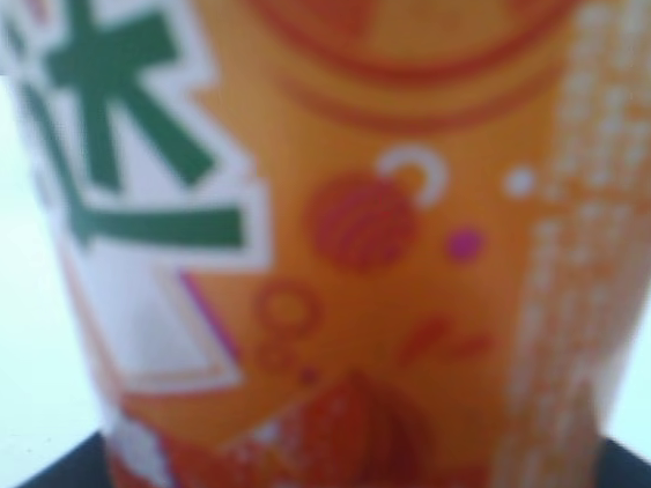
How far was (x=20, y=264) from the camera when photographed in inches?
9.93

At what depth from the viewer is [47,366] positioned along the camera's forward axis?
202mm

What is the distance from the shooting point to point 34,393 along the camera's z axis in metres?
0.191

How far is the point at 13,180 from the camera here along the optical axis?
0.319m

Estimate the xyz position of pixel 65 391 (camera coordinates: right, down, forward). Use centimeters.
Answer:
(-8.6, 4.9, 19.3)

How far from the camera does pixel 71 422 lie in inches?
7.18

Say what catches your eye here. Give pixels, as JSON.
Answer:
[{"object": "blurred label", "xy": [353, 244]}]

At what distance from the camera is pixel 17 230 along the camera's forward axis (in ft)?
0.905

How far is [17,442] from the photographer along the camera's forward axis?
0.579ft

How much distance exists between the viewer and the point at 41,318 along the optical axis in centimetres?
22.4
